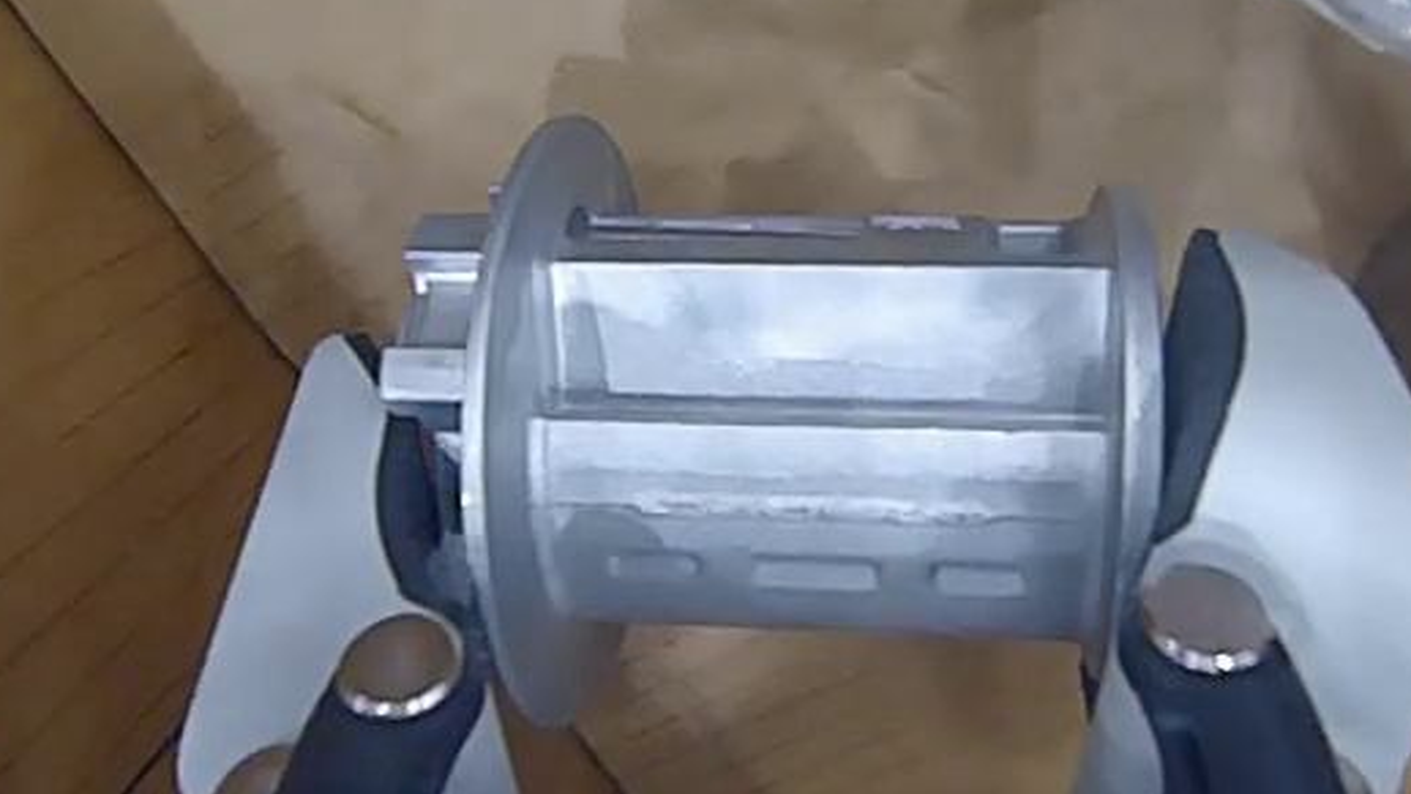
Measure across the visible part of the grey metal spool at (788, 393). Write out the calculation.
Actual span ≈ 5.3 cm
Opposite edges: (453, 436), (1157, 346)
Span in the image = √((1157 - 453)² + (436 - 346)²) = 710 px
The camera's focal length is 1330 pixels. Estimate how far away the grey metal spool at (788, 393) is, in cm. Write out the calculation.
Distance from the camera = focal length × actual span / span in the image = 1330 × 5.3 / 710 = 9.9 cm
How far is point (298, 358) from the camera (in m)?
0.207
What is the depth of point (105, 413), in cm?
17.0
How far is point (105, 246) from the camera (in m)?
0.184
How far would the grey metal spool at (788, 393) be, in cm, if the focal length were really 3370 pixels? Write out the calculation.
Distance from the camera = focal length × actual span / span in the image = 3370 × 5.3 / 710 = 25.2 cm
